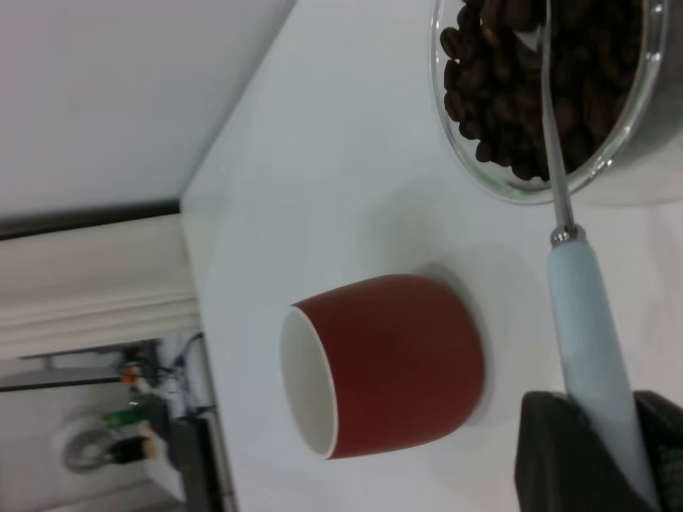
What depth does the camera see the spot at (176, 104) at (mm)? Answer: 633
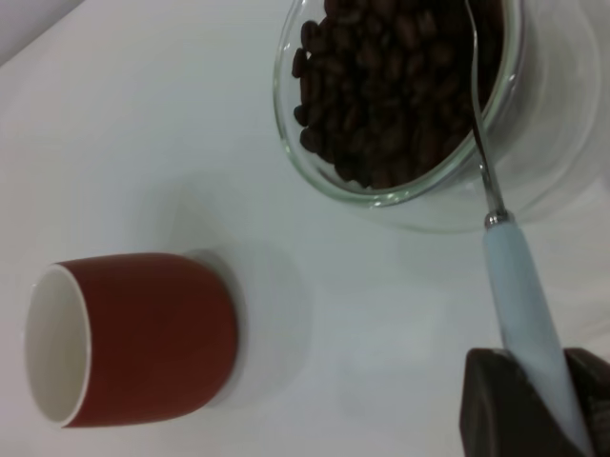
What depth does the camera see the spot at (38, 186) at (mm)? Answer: 516
